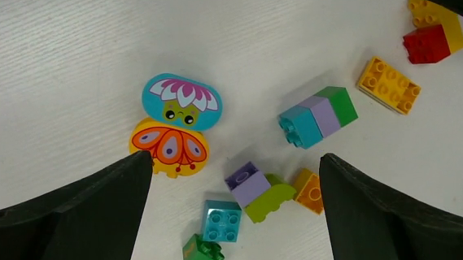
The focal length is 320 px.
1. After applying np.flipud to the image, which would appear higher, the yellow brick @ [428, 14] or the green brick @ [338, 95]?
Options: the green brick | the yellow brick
the green brick
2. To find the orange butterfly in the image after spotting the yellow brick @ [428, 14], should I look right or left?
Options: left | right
left
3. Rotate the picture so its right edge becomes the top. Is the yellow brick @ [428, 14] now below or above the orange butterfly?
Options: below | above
above
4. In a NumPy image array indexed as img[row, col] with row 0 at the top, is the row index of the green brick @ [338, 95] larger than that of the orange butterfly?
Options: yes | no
no
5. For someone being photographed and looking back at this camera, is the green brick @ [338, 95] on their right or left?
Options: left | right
left
